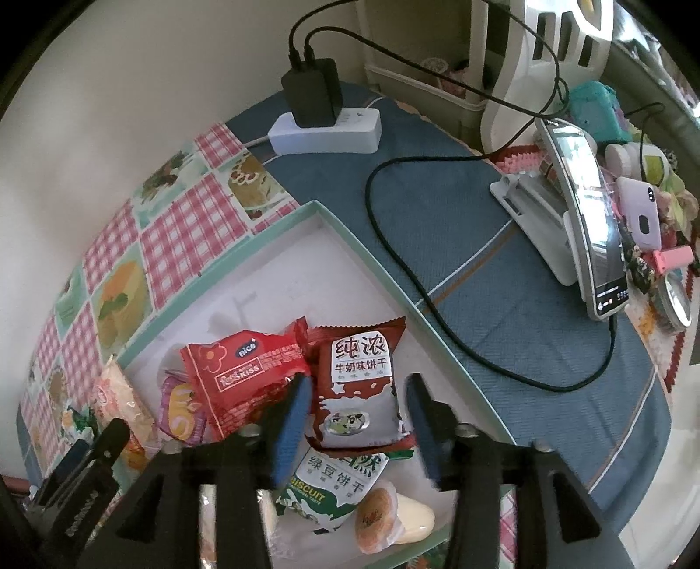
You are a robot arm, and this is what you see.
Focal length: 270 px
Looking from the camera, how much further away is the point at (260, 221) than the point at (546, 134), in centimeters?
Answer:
9 cm
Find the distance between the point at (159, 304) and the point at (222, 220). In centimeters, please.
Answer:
10 cm
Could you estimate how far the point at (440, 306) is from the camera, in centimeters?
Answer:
18 cm
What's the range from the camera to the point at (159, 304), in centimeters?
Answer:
21 cm
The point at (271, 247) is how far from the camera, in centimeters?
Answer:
19 cm
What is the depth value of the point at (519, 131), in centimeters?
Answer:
20 cm
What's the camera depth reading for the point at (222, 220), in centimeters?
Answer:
23 cm
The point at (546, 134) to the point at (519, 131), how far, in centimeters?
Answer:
10 cm
